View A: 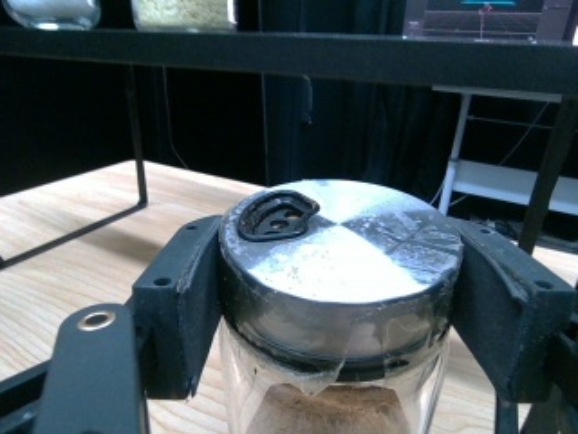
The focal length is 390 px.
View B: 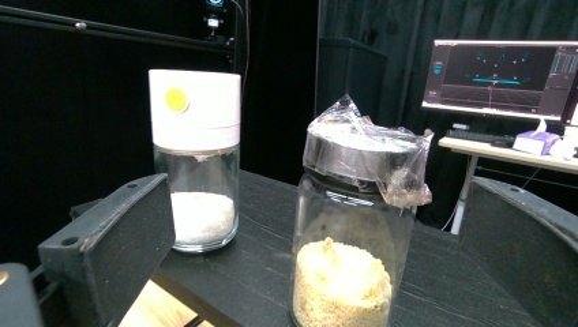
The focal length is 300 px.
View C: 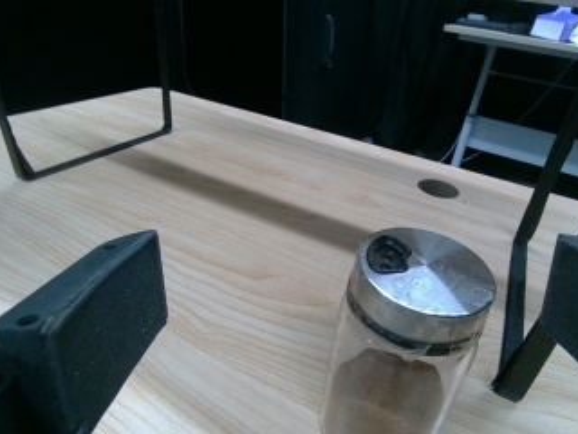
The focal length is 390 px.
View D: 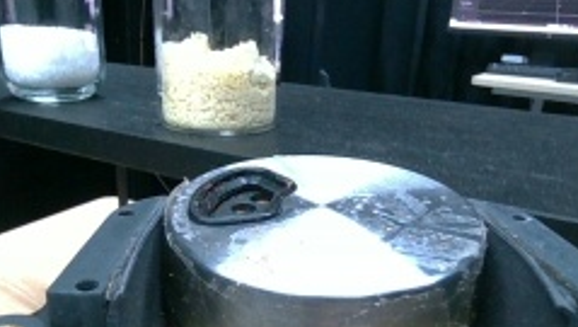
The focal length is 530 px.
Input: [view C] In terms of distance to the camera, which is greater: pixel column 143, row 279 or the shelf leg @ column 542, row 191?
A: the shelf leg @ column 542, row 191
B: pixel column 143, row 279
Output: A
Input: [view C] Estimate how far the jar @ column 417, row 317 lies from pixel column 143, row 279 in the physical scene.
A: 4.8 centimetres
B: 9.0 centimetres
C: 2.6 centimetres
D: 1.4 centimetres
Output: B
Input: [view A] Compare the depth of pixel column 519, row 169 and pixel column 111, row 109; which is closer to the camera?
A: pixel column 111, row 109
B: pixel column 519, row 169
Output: A
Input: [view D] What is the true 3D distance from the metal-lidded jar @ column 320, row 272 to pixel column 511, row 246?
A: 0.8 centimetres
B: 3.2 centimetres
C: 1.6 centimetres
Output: B
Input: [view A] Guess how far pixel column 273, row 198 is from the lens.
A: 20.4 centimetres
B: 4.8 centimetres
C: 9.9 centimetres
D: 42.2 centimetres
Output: C
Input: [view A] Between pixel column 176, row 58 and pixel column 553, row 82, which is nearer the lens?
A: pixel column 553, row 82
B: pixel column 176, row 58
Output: A
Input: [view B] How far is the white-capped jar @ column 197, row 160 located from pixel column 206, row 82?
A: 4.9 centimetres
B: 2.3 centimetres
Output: A
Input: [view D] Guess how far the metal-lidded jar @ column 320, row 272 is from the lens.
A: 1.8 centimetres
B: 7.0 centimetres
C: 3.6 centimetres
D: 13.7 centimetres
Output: B
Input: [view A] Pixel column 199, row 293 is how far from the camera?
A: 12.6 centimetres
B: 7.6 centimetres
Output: B
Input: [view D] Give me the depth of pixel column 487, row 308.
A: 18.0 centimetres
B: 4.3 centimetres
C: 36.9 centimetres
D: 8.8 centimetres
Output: D
